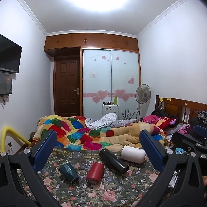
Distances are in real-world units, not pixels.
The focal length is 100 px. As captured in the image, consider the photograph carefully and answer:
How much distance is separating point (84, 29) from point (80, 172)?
272.7cm

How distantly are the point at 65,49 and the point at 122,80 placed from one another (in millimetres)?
1674

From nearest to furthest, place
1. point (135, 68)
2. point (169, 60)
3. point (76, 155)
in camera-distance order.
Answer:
point (76, 155) < point (169, 60) < point (135, 68)

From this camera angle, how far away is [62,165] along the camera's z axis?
0.353 meters

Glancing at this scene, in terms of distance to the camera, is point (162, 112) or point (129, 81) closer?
point (162, 112)

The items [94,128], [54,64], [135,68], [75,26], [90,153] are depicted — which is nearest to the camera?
[90,153]

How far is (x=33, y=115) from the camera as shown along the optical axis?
162.3cm

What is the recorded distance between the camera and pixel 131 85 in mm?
2415

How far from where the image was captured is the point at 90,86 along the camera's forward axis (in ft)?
7.498

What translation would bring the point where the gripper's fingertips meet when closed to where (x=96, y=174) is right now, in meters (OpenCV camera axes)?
(-0.019, 0.268, 0.207)

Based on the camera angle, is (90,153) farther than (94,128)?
No

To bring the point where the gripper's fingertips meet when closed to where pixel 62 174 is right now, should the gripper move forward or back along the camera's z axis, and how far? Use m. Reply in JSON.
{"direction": "forward", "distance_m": 0.200}

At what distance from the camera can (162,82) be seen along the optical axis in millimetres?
1574

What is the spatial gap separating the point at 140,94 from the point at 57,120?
161.7 cm

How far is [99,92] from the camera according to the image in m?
2.337

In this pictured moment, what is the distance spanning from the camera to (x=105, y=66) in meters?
2.264

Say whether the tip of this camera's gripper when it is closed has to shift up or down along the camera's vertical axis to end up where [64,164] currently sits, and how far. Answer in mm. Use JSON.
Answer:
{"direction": "down", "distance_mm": 249}

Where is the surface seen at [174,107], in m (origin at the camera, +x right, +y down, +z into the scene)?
(1.113, 0.060, 1.222)

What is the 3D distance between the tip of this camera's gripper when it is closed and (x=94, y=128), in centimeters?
100.2

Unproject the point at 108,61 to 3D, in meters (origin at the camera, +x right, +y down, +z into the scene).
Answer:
(0.135, -1.025, 2.254)

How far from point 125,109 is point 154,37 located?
1880 millimetres

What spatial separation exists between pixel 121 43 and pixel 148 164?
261.7 cm

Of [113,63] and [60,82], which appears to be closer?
[113,63]

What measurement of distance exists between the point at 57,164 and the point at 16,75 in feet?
4.894

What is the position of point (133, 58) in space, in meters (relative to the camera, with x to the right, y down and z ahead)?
(0.815, -1.205, 2.320)

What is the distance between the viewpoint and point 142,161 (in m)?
0.417

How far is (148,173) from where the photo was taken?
1.185 ft
